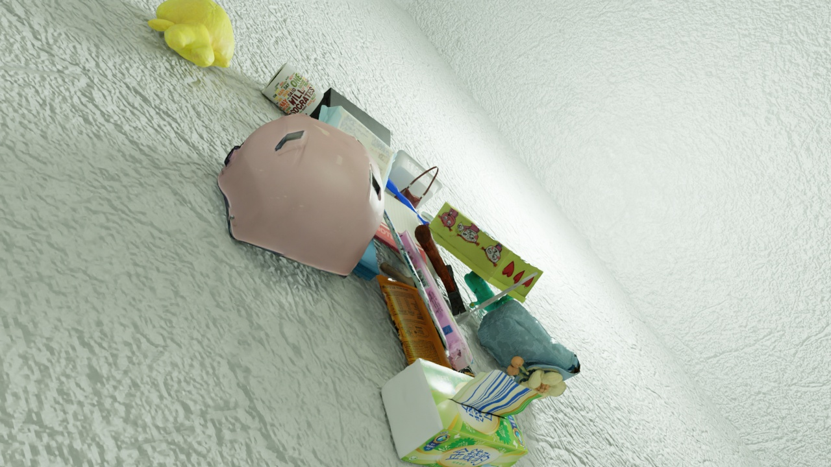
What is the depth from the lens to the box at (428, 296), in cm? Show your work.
Edge pixels: (387, 209), (461, 370)
Real size across the view: about 26.4 cm
Size in pixels = sqrt((461 - 387)^2 + (370 - 209)^2) = 177 px
Focal length: about 600 px
Distance = focal length * real size / size in pixels = 600 * 26.4 / 177 = 89.5 cm
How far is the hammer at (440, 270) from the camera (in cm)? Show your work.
Edge pixels: (419, 224), (462, 312)
Real size across the view: about 16.5 cm
Size in pixels = sqrt((462 - 419)^2 + (312 - 224)^2) = 98 px
Distance = focal length * real size / size in pixels = 600 * 16.5 / 98 = 101.0 cm
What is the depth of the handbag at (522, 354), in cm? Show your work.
Edge pixels: (486, 313), (565, 387)
Real size across the view: about 19.7 cm
Size in pixels = sqrt((565 - 486)^2 + (387 - 313)^2) = 108 px
Distance = focal length * real size / size in pixels = 600 * 19.7 / 108 = 109.4 cm
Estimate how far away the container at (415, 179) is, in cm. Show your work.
Edge pixels: (395, 153), (433, 195)
Real size across the view: about 12.5 cm
Size in pixels = sqrt((433 - 395)^2 + (195 - 153)^2) = 57 px
Distance = focal length * real size / size in pixels = 600 * 12.5 / 57 = 131.6 cm
